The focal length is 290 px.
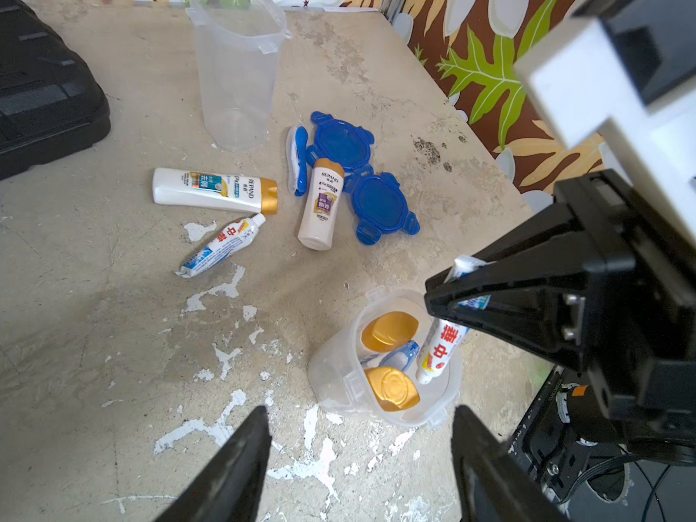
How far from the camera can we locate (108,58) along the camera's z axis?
14.05 inches

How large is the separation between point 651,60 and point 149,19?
541 mm

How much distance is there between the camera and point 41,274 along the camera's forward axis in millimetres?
255

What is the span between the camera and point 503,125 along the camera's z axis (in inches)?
23.60

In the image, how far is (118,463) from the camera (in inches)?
8.95

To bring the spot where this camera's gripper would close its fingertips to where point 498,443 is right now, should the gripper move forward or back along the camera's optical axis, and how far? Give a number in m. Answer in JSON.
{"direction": "back", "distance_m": 0.020}

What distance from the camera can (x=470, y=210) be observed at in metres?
0.486

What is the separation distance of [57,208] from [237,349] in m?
0.201

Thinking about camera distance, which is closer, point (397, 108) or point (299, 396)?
point (299, 396)

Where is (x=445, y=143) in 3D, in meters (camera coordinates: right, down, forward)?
(0.183, -0.204, 0.535)

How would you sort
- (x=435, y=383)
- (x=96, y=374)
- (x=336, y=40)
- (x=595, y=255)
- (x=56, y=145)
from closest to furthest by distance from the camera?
(x=595, y=255) → (x=435, y=383) → (x=96, y=374) → (x=56, y=145) → (x=336, y=40)

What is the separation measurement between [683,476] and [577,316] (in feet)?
1.883

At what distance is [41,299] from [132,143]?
0.166 metres

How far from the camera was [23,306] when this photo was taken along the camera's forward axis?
9.59 inches

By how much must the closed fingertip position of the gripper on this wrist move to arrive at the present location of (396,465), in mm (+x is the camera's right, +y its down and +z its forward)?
(45, 141, 197)

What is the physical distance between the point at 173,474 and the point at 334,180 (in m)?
0.310

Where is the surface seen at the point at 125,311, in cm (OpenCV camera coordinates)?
(-19.3, 4.1, 26.5)

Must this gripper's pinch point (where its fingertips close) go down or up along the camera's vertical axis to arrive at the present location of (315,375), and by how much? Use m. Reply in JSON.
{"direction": "down", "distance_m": 0.047}

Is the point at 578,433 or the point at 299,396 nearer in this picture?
the point at 299,396

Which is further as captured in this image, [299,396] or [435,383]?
[299,396]

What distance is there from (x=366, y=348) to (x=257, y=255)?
169mm

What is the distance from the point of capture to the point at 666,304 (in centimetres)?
9.5

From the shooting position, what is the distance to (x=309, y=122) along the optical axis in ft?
1.419

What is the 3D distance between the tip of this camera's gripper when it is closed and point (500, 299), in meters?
0.107

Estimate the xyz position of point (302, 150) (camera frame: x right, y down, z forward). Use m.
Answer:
(-0.060, -0.137, 0.389)

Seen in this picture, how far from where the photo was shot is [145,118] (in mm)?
344

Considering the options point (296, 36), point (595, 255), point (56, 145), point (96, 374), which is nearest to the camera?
point (595, 255)
